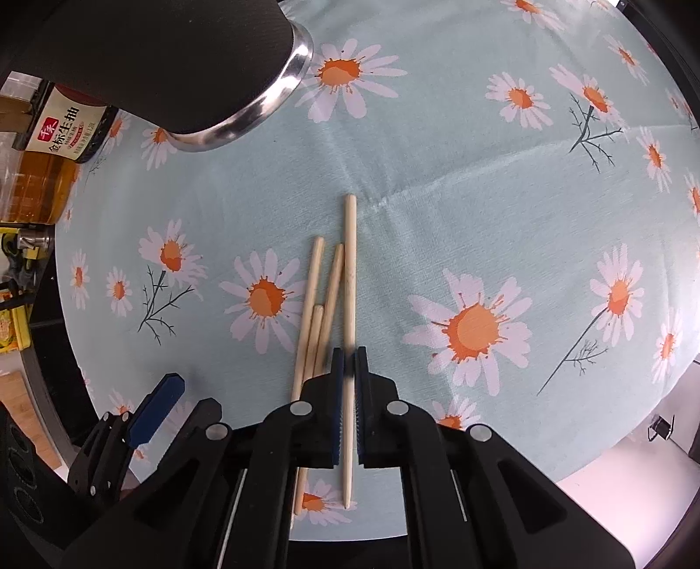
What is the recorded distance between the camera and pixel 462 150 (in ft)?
0.357

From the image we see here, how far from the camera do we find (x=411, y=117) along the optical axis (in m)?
0.111

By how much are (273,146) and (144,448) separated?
0.297m

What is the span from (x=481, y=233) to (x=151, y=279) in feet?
0.660

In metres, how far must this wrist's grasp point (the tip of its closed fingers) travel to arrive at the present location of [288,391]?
0.038

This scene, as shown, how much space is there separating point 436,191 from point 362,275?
5.3cm

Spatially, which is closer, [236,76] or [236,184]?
[236,76]

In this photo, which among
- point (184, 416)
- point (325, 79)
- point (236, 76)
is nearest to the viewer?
point (236, 76)

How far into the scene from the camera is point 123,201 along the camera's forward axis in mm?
150

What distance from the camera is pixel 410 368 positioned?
0.408ft

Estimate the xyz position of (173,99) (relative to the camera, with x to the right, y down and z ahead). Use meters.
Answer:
(-0.084, -0.093, 0.084)

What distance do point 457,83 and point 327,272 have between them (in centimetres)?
12.6

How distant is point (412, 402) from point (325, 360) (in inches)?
1.95

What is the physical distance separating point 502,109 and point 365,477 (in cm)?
22.6

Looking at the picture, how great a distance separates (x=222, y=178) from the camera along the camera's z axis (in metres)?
0.132

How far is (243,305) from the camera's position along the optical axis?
0.136 m

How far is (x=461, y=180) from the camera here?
11.1cm

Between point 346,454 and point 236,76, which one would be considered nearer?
point 236,76

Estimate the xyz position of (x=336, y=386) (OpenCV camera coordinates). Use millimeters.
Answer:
(-4, 35, 93)

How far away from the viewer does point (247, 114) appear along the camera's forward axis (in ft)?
0.394

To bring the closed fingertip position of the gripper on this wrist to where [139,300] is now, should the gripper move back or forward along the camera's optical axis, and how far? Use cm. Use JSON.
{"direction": "forward", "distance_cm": 2.4}

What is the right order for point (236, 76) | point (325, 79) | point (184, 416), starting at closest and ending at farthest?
point (236, 76) < point (325, 79) < point (184, 416)

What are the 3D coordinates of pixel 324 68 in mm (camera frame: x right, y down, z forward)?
(-13, -127, 115)

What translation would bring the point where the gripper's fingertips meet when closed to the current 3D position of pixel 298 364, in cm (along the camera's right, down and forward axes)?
(-2.6, 0.1, 0.4)

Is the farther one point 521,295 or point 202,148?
point 202,148

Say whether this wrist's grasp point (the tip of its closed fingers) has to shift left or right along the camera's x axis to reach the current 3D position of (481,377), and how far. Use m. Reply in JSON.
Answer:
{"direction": "right", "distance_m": 0.067}

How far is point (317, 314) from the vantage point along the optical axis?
0.128 meters
